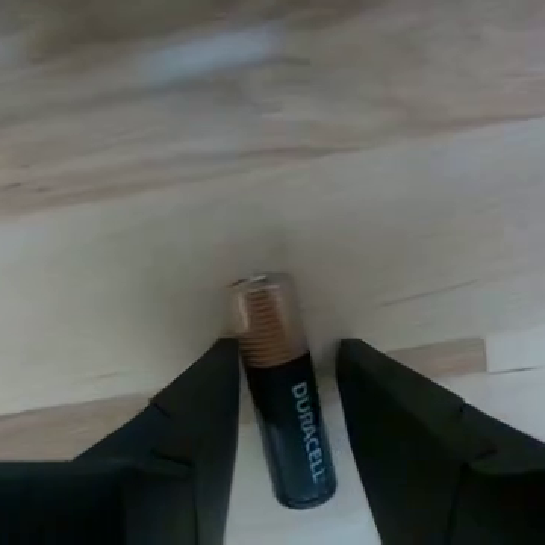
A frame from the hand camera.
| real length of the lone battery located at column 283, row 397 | 4.7 centimetres. |
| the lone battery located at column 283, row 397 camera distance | 9.2 centimetres. |
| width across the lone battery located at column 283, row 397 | 1.2 centimetres. |
